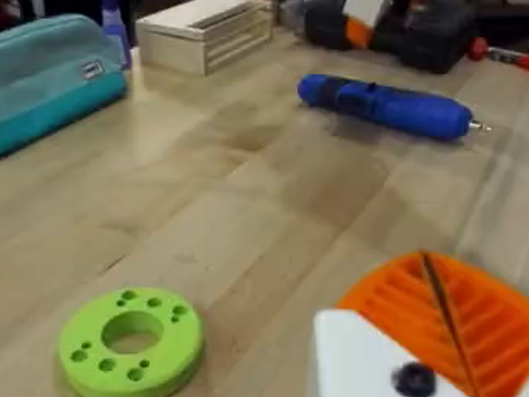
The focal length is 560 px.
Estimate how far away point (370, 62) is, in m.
0.83
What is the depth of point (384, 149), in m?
0.61
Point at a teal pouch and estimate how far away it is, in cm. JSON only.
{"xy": [36, 76], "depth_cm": 59.1}
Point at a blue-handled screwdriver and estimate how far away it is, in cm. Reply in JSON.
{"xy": [426, 115], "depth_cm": 61.6}
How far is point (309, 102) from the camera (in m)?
0.69
